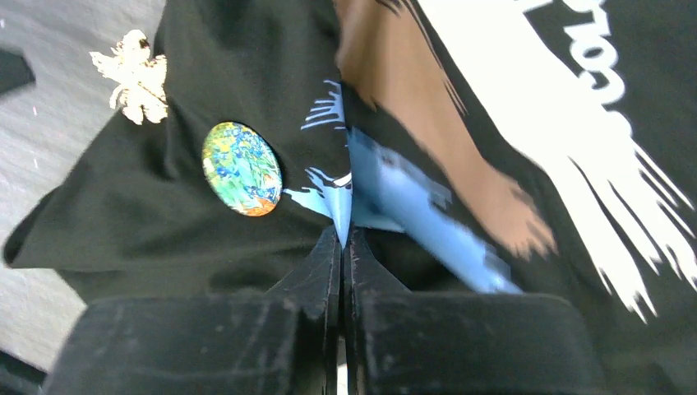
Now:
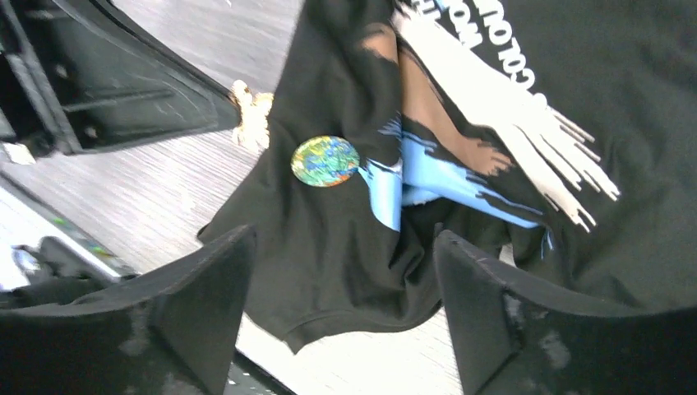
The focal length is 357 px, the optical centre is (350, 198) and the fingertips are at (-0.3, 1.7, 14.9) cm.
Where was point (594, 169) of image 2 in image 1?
[682, 249]
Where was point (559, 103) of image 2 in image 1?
[648, 136]
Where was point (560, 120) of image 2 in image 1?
[645, 164]
